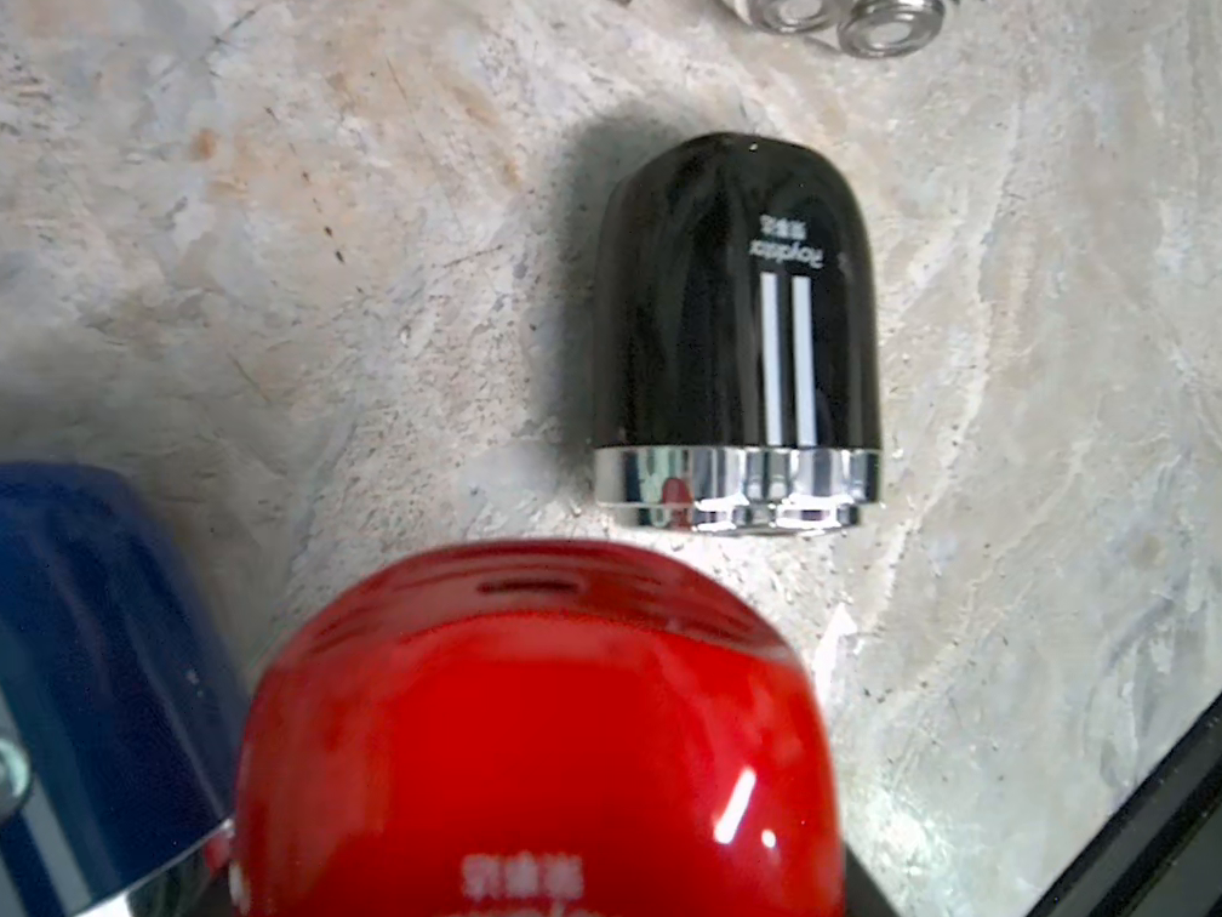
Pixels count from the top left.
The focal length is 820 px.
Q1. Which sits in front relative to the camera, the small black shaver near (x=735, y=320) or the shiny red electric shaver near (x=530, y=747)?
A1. the shiny red electric shaver

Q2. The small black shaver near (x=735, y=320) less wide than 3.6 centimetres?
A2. no

